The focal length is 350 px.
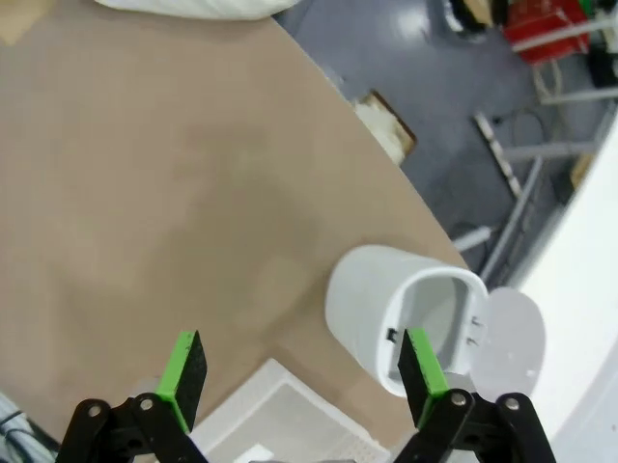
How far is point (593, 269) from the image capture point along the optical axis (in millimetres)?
627

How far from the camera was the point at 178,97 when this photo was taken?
336mm

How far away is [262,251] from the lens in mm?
390

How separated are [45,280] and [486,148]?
1.83m

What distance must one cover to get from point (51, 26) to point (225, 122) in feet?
0.83

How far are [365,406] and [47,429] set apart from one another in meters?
0.46

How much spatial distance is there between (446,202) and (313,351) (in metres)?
1.33

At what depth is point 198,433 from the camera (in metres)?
0.38

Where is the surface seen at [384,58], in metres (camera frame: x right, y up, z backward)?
(0.327, 0.778, -1.355)

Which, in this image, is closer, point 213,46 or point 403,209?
point 213,46

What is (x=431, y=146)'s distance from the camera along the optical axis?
4.873 ft

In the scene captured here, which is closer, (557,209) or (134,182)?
(134,182)

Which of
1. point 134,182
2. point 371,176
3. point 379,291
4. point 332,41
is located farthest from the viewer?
point 332,41

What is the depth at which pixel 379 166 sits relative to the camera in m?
0.42

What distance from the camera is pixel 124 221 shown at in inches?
13.31

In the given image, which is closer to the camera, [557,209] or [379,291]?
[379,291]

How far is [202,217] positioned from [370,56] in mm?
1281

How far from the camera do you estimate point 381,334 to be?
294 mm

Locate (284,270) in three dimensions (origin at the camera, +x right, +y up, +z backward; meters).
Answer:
(-0.028, -0.037, -0.401)

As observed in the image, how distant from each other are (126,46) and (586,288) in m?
0.96

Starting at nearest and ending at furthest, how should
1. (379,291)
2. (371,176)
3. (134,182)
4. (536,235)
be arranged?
(379,291) < (134,182) < (371,176) < (536,235)

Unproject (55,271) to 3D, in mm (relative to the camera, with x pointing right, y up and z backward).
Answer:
(-282, -37, -319)

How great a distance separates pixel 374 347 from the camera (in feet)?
0.99
